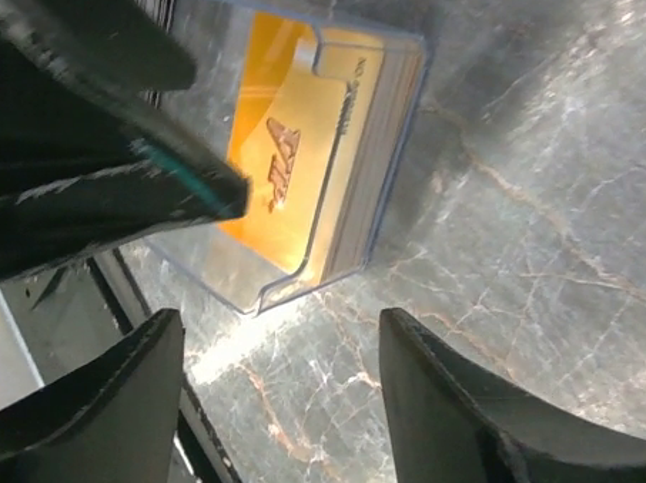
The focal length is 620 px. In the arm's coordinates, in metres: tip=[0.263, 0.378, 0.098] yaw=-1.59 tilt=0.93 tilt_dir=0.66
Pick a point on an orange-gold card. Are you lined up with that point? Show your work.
Orange-gold card: pixel (313, 67)
Where the gripper would land if it went straight down: (450, 256)
Error right in the image ≈ -0.035 m
Error up in the image ≈ 0.064 m
Image right, in the arm's axes = (cos(yaw), sin(yaw)) = (cos(-1.59), sin(-1.59)) = (-0.019, -1.000)
Image up, in the arm's axes = (-sin(yaw), cos(yaw)) = (1.000, -0.019)
Move = error right × image right + error up × image up = -0.035 × (-0.019, -1.000) + 0.064 × (1.000, -0.019) = (0.065, 0.034) m
New position = tip + move = (0.263, 0.378) + (0.065, 0.034) = (0.328, 0.412) m
Length of the move = √(0.065² + 0.034²) = 0.073 m
Lined up (within 0.02 m)? 0.073 ≥ 0.02, so no
